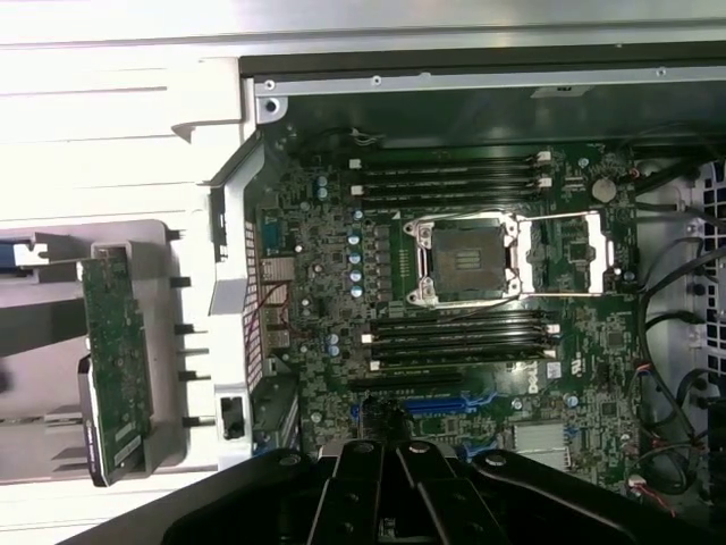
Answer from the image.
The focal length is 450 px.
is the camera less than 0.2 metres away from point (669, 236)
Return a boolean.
false
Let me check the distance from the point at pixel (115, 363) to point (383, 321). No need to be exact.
0.20 metres
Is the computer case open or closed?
Open, with the insides exposed
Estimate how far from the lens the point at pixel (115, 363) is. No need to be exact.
0.31 metres
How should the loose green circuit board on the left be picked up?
Hold it gently by its edges or metal bracket, without pressing on the small components.
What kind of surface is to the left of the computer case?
A white, slatted surface
